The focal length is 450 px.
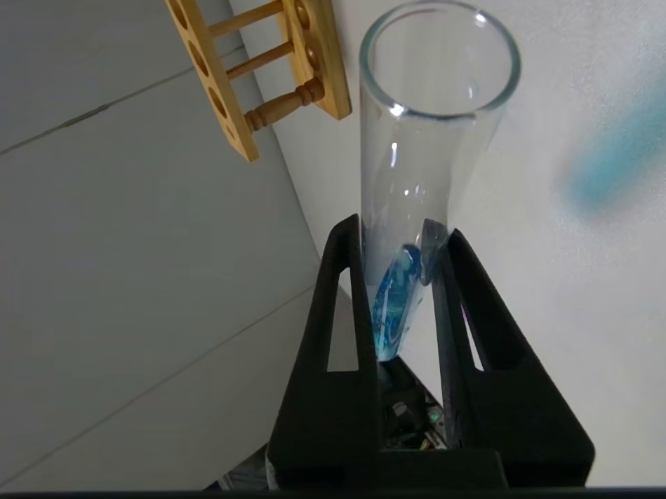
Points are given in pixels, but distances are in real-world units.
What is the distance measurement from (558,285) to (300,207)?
1.605 feet

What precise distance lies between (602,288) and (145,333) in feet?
1.95

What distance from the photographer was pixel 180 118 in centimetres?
51.3

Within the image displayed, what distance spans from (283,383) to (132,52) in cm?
63.5

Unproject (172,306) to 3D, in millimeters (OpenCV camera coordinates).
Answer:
(-223, 80, 648)

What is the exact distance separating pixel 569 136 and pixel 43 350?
618 mm

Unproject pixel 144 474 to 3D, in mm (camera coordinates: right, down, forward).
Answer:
(-317, 383, 788)

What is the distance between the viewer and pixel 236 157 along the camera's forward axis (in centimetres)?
58.0

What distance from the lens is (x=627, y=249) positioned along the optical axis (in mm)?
177

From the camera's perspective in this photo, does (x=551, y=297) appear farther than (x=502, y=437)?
Yes

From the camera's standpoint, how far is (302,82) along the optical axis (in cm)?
35.7

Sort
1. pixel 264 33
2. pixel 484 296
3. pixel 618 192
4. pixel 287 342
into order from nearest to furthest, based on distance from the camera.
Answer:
1. pixel 484 296
2. pixel 618 192
3. pixel 264 33
4. pixel 287 342

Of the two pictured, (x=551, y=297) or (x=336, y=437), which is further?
(x=551, y=297)

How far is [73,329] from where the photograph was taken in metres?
0.58

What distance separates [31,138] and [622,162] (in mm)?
492

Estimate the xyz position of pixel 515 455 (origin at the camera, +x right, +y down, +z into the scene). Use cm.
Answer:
(2.7, 3.1, 6.5)

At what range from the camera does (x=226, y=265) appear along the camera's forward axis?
0.67 metres

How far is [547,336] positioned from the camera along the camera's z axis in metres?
0.26

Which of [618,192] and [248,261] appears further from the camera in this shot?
[248,261]

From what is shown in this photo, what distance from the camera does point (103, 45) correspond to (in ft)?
1.43

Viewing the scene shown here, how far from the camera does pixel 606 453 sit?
0.904ft

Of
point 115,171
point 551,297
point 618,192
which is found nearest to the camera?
point 618,192

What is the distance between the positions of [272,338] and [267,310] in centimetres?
6.9
